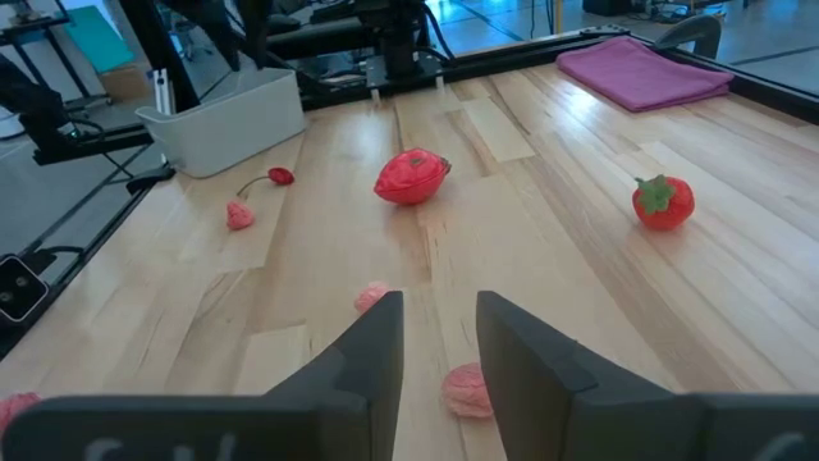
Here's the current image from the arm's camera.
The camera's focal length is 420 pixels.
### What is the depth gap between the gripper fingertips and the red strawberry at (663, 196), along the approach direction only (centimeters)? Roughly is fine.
18 centimeters

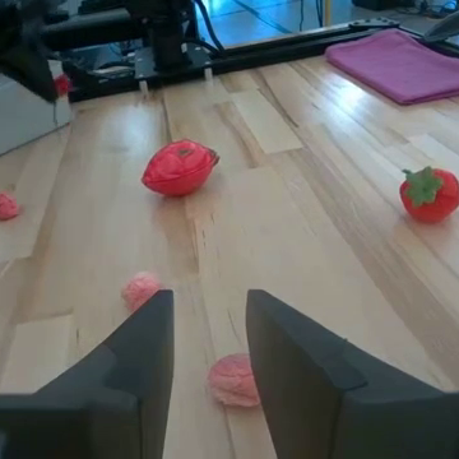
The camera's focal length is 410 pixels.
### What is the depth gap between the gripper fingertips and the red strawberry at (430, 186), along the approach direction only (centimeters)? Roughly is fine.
19 centimeters

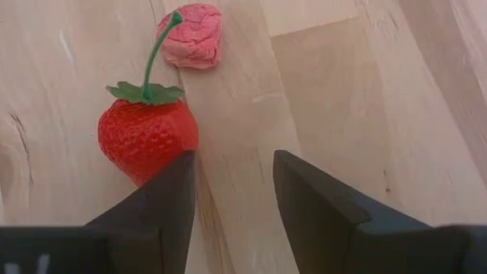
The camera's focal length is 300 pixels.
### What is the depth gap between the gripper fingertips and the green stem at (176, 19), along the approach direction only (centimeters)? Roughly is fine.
4 centimeters

